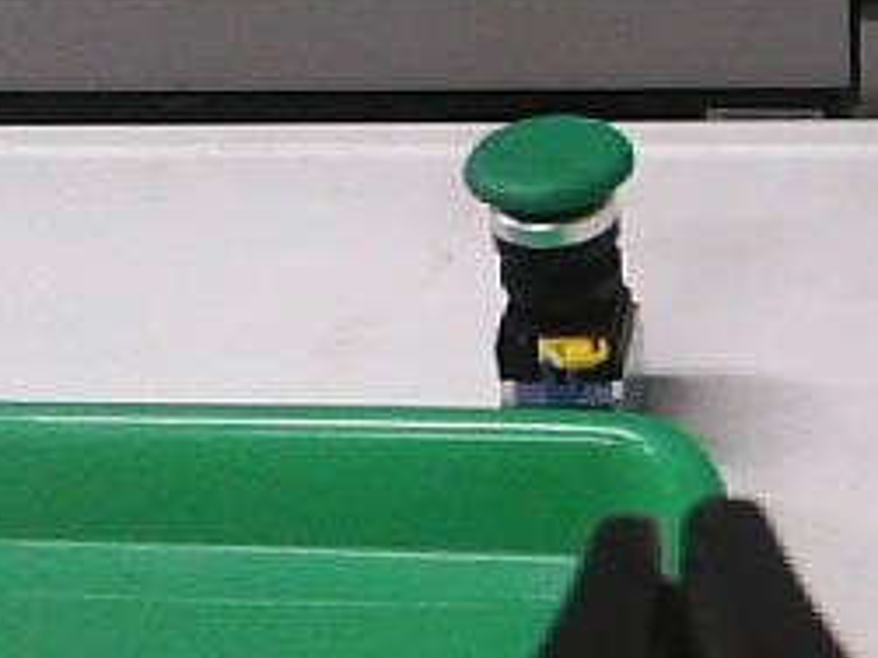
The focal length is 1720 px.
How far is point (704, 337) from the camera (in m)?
0.455
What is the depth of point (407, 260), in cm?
50.3
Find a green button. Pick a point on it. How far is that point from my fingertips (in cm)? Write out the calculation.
Where the fingertips would meet: pixel (704, 642), depth ≈ 11.7 cm
Green button: pixel (543, 166), depth ≈ 38.4 cm
Ahead = object depth − fingertip depth = 38.4 − 11.7 = 26.7 cm
Right of the fingertips ≈ -2.9 cm
Down from the fingertips ≈ -3.3 cm
Distance = √(ahead² + right² + down²) = √(26.7² + (-2.9)² + (-3.3)²) = 27.1 cm
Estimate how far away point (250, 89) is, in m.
0.588
